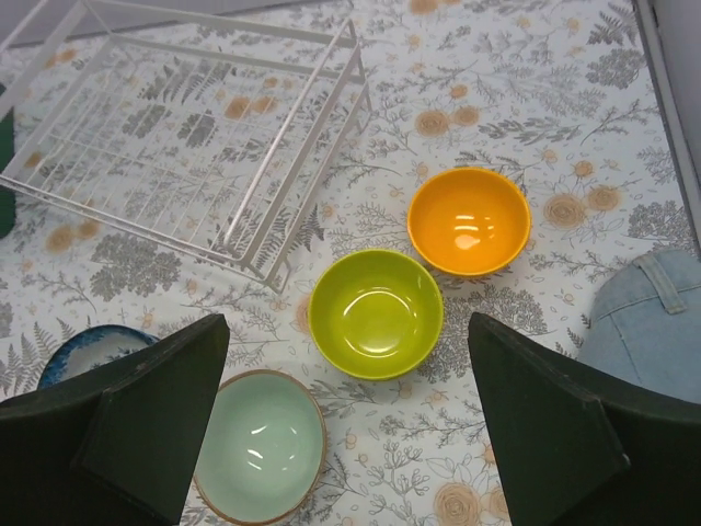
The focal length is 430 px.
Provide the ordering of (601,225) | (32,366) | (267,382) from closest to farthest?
1. (267,382)
2. (601,225)
3. (32,366)

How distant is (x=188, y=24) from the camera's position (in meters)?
0.66

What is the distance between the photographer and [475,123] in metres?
0.50

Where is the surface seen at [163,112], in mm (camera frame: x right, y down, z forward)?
(-264, -219, 602)

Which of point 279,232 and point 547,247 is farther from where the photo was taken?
point 279,232

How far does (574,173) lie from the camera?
45.4 centimetres

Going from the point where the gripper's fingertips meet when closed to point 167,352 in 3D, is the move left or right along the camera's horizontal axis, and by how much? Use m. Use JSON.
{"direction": "left", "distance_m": 0.043}

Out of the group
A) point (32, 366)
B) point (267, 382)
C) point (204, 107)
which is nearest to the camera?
point (267, 382)

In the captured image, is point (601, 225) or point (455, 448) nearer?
point (455, 448)

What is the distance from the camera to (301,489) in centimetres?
35.9

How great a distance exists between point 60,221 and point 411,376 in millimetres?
497

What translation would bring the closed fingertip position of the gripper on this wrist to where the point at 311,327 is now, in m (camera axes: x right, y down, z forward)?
(-0.032, 0.031, 0.213)

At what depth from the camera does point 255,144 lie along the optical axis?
0.55 metres

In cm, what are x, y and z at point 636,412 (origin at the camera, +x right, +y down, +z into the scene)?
(4.3, 2.2, 6.4)

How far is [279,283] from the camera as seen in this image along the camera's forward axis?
473 millimetres

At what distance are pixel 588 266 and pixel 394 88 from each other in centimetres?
31.2

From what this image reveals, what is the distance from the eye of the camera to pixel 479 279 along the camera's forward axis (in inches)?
17.02

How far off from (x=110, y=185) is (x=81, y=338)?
26.9 cm

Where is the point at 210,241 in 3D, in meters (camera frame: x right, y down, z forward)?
(-0.166, -0.031, 0.509)

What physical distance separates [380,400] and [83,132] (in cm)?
56.9

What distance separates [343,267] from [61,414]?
326 mm

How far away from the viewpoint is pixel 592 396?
3.02 inches

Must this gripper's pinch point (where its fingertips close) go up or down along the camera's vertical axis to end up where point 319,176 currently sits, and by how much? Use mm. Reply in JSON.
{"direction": "up", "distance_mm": 114}

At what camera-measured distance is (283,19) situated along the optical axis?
24.66 inches

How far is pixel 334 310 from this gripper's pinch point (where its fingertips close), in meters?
0.25

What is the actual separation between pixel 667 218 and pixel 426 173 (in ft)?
0.80

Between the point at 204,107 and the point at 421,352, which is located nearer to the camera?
the point at 421,352
